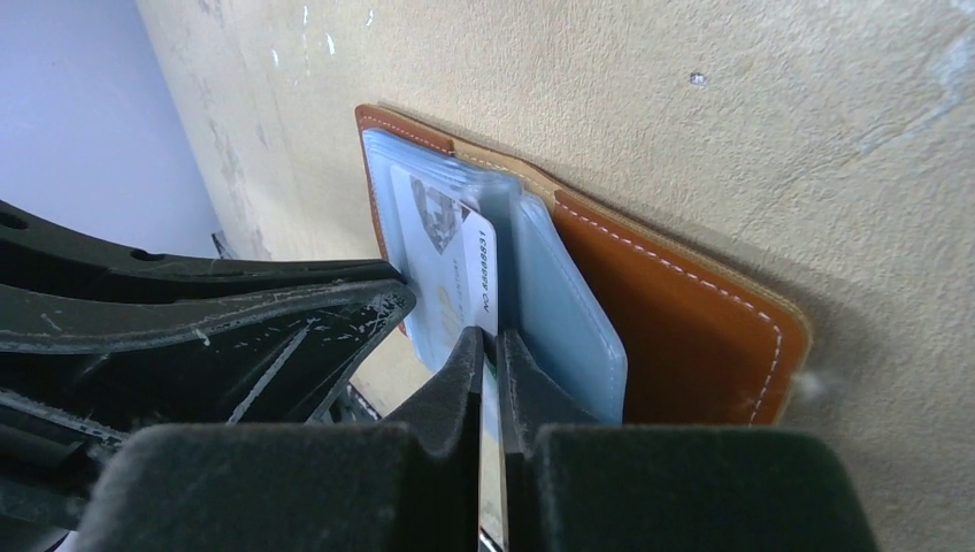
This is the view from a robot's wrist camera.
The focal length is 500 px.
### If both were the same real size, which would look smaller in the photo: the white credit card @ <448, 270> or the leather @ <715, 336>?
The white credit card.

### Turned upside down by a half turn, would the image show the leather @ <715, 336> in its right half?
No.

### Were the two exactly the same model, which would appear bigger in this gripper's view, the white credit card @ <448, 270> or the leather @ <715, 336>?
The leather.

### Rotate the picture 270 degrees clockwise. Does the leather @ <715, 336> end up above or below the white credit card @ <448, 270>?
Above.

